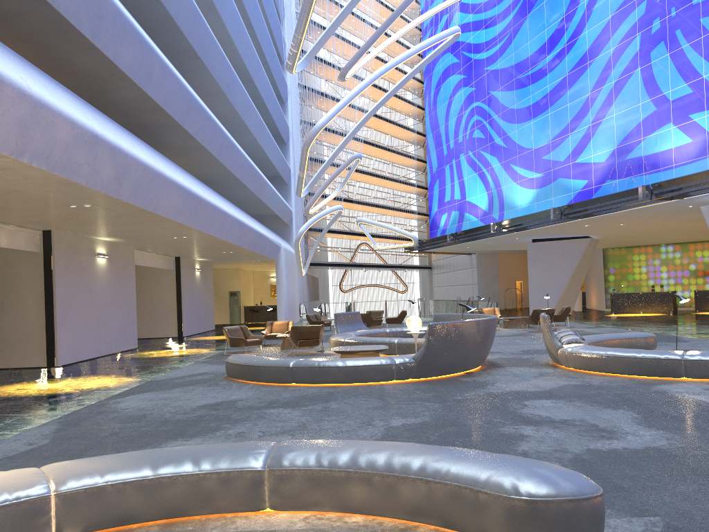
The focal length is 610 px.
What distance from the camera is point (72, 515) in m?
3.88

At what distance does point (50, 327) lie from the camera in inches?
602

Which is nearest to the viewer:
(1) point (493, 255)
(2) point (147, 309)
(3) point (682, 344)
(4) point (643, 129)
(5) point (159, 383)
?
(5) point (159, 383)

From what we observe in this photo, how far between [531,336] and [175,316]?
14.9 m

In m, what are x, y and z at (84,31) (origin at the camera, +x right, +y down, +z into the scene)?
(-4.46, -4.22, 10.15)

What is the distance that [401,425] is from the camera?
6.98 metres

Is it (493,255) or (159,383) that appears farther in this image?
(493,255)

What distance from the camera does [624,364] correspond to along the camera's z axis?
9.92m

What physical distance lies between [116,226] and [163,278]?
1107 cm

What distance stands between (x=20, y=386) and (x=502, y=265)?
38.5m

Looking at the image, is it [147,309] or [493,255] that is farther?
[493,255]

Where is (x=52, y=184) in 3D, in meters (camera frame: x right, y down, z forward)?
(-4.80, -1.63, 9.78)

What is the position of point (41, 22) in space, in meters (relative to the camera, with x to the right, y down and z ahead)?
(-5.74, -4.85, 11.27)

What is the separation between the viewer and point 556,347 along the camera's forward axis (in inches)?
449

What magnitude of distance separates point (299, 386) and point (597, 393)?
465cm

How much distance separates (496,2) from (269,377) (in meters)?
28.3

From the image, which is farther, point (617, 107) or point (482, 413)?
point (617, 107)

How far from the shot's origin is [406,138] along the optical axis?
5999cm

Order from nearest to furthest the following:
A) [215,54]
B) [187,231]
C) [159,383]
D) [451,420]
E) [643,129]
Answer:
[451,420]
[159,383]
[187,231]
[215,54]
[643,129]

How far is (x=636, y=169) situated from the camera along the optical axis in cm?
2267

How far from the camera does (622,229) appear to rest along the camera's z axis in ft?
94.1

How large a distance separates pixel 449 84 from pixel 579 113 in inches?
524

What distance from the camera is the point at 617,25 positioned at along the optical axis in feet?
76.7
